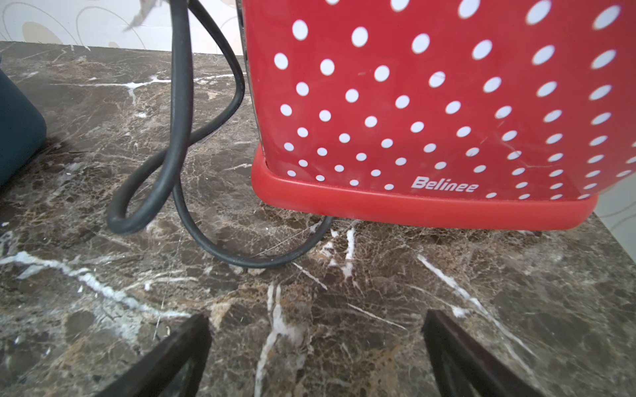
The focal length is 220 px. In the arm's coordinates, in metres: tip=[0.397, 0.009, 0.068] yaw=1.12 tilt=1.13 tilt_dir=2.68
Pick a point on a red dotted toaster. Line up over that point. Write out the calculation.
Red dotted toaster: at (430, 103)
Spot straight below the gripper: (314, 343)
Gap right in the picture ≈ 0.050 m
Gap up in the picture ≈ 0.079 m
Picture right, in the arm's axes = (cos(yaw), sin(yaw)) = (cos(1.12), sin(1.12)) = (0.436, 0.900)
Picture up, in the arm's axes = (-sin(yaw), cos(yaw)) = (-0.900, 0.436)
Move = gap right × picture right + gap up × picture up = 0.050 × (0.436, 0.900) + 0.079 × (-0.900, 0.436) = (-0.049, 0.079) m
Goal = tip + move = (0.397, 0.009) + (-0.049, 0.079) = (0.348, 0.088) m
Length of the move = √((-0.049)² + 0.079²) = 0.093 m
Lined up before moving (within 0.02 m)? 0.093 ≥ 0.02, so no
